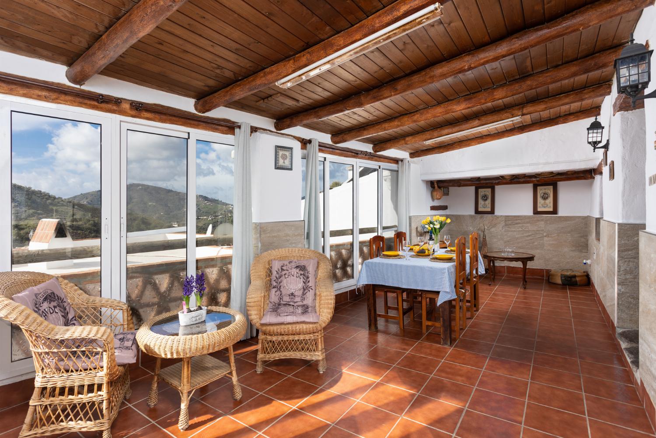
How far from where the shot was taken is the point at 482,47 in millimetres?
2729

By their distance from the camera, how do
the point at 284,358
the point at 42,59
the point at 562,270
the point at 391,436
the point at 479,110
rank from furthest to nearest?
the point at 562,270
the point at 479,110
the point at 284,358
the point at 42,59
the point at 391,436

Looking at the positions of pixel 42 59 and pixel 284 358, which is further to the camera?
pixel 284 358

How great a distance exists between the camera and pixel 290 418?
2.33 metres

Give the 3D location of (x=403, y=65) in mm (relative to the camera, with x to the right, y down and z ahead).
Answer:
(653, -1317, 2971)

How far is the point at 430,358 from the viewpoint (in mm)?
3230

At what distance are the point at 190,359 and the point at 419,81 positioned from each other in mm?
2892

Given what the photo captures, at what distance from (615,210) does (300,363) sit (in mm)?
3428

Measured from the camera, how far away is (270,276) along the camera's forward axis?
3.51 meters

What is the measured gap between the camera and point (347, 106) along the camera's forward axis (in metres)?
3.60

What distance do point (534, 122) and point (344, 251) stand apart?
362 cm

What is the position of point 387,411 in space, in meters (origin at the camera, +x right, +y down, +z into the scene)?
(0.41, 1.33, 2.39)

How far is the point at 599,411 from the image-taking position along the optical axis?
2.36m

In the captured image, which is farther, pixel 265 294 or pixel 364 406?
pixel 265 294

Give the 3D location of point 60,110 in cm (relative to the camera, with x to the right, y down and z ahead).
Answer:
(-207, -84, 267)

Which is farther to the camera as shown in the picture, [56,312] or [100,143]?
[100,143]

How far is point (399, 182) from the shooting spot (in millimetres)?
6473

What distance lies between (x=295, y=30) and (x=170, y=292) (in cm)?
261

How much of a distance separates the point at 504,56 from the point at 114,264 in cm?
360

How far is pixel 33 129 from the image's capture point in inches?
103

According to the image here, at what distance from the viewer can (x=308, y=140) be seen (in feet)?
15.1

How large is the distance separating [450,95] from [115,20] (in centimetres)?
318

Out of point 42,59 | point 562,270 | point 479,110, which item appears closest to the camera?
point 42,59
